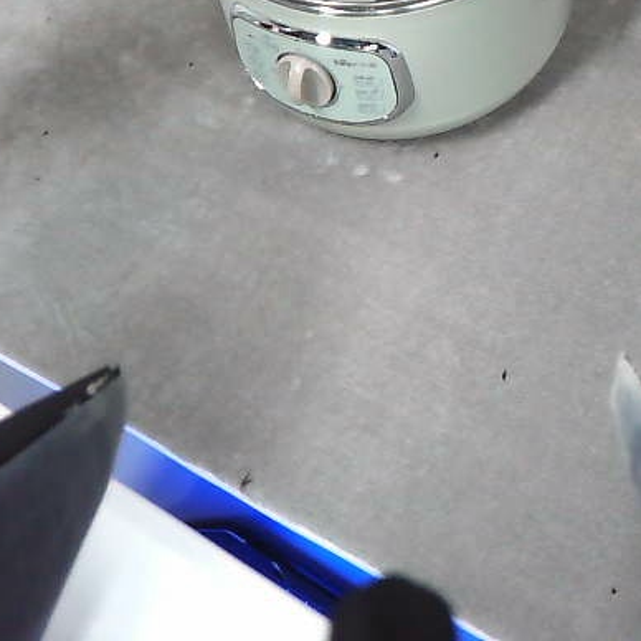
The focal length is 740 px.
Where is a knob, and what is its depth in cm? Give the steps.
Location: (309, 83)
Edges: (276, 66), (333, 95)
Apparent size = √((333 - 276)² + (95 - 66)²) = 64 px
True size ≈ 3.9 cm
Depth = focal length · true size / apparent size = 740 · 3.9 / 64 = 45.1 cm
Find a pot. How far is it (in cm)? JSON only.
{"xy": [367, 61], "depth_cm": 43.0}
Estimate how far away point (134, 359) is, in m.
0.47
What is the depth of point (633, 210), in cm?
48.0
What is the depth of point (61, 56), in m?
0.60
